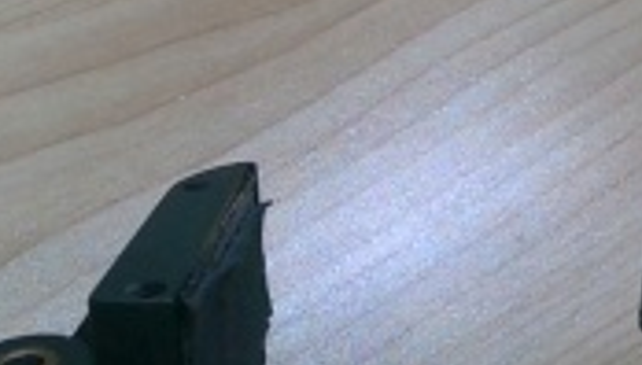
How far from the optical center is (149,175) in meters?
0.143

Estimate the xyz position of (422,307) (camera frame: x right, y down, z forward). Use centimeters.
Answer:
(1.8, 2.2, 13.5)

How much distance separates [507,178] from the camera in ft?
0.489

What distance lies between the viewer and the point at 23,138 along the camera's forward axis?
5.69 inches

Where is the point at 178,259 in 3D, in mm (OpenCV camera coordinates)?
(-14, 8, 83)

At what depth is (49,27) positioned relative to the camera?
0.512 ft

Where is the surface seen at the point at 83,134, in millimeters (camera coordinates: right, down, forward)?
(-41, -8, 146)

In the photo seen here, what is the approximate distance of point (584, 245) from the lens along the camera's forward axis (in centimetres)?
14.4

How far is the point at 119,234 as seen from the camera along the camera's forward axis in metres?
0.138

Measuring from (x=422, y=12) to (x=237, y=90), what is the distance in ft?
0.139

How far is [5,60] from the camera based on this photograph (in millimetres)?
152

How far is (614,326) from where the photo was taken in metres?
0.137

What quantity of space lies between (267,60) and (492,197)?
0.050m

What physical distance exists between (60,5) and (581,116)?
0.102m

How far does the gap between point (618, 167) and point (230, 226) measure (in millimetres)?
91

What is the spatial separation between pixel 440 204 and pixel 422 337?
0.084 feet

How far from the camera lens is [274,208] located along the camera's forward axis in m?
0.142
